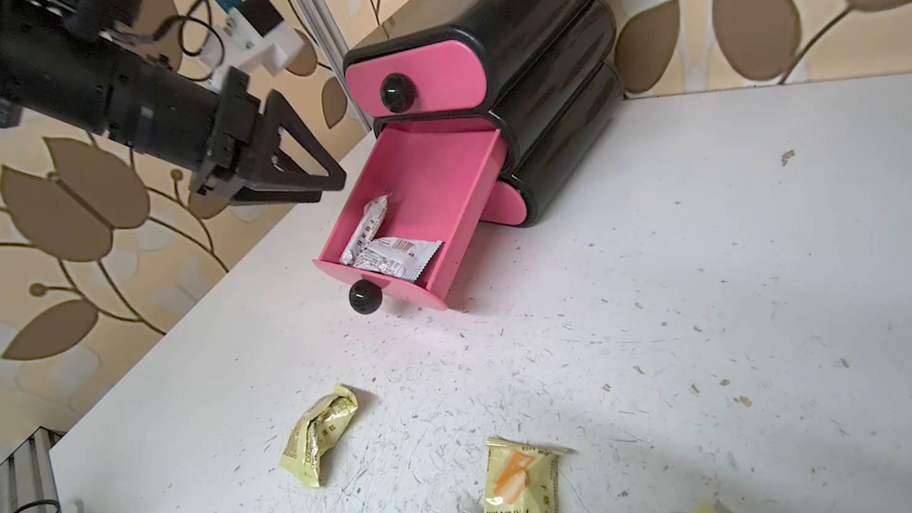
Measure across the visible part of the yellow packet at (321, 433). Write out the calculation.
True size: about 3.6 cm
Endpoints: (297, 422), (337, 441)
Size in the image = sqrt((337 - 297)^2 + (441 - 422)^2) = 44 px
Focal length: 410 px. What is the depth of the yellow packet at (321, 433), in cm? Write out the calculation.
Depth = focal length * true size / size in the image = 410 * 3.6 / 44 = 33.5 cm
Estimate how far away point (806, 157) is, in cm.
33.6
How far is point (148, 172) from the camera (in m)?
0.61
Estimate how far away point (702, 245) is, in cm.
32.2
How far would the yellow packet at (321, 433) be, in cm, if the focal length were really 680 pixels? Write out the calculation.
Depth = focal length * true size / size in the image = 680 * 3.6 / 44 = 55.6 cm
